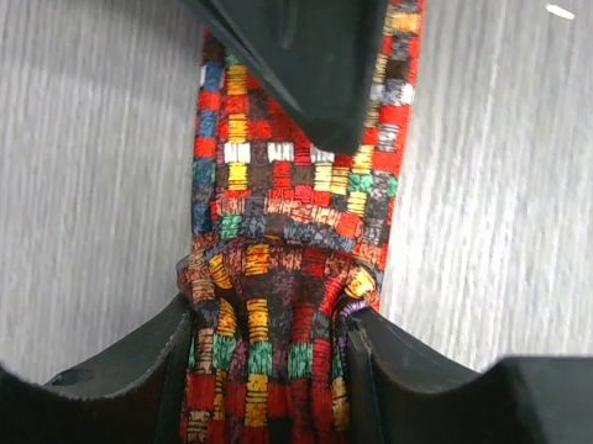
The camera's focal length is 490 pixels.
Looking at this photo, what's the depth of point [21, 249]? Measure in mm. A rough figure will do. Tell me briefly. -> 150 mm from the camera.
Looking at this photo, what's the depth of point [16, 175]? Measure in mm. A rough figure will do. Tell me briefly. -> 150 mm from the camera.
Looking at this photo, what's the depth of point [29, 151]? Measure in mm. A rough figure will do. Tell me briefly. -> 150 mm from the camera.
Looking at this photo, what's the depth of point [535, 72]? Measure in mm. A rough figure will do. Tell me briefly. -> 157 mm from the camera.
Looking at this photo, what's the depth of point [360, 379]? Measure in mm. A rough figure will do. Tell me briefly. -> 85 mm from the camera.
